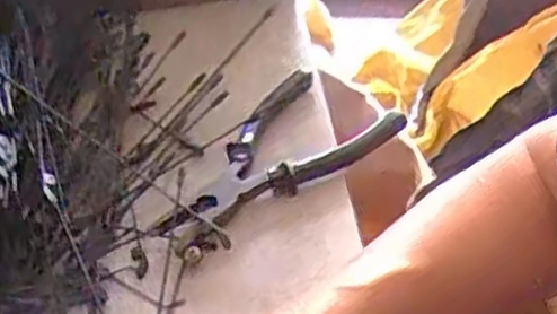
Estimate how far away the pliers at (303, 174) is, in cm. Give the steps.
Edge pixels: (174, 249), (399, 111)
True span parallel to the image plane ~ 16.7 cm
Apparent span = sqrt((399 - 174)**2 + (249 - 111)**2) = 264 px
Focal length ~ 780 px
Distance from the camera = focal length * true span / apparent span = 780 * 16.7 / 264 = 49.3 cm
